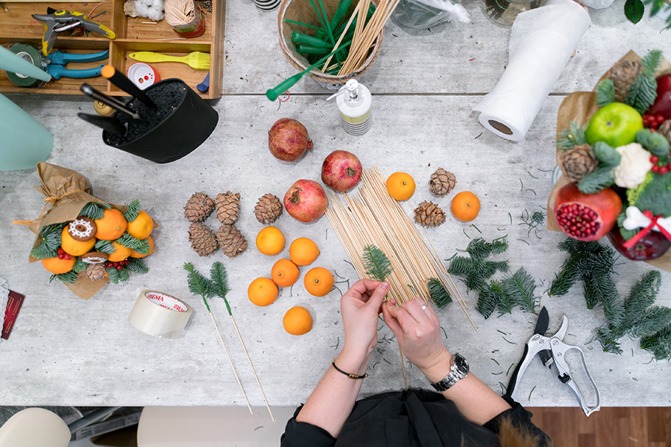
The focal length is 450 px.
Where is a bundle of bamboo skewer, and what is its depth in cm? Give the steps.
Position in the image: (390, 239)
Opposite edges: (329, 191), (476, 330)
Size in the image = sqrt((476 - 329)^2 + (330 - 191)^2) = 202 px
Physical size ≈ 42.1 cm
Depth = focal length * physical size / size in the image = 450 * 42.1 / 202 = 93.8 cm
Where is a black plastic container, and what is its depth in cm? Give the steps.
Position in the image: (166, 124)
Opposite edges: (108, 144), (209, 106)
Size in the image = sqrt((209 - 108)^2 + (144 - 106)^2) = 108 px
Physical size ≈ 19.2 cm
Depth = focal length * physical size / size in the image = 450 * 19.2 / 108 = 80.0 cm
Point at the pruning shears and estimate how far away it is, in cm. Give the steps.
Position in the image: (553, 357)
Opposite edges: (533, 334), (596, 410)
Size in the image = sqrt((596 - 533)^2 + (410 - 334)^2) = 99 px
Physical size ≈ 19.6 cm
Depth = focal length * physical size / size in the image = 450 * 19.6 / 99 = 89.1 cm
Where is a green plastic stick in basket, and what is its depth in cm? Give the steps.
Position in the image: (299, 75)
Opposite edges: (266, 97), (350, 40)
Size in the image = sqrt((350 - 266)^2 + (97 - 40)^2) = 102 px
Physical size ≈ 17.1 cm
Depth = focal length * physical size / size in the image = 450 * 17.1 / 102 = 75.4 cm
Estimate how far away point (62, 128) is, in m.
1.006
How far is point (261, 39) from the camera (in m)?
0.995
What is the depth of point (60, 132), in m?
1.006
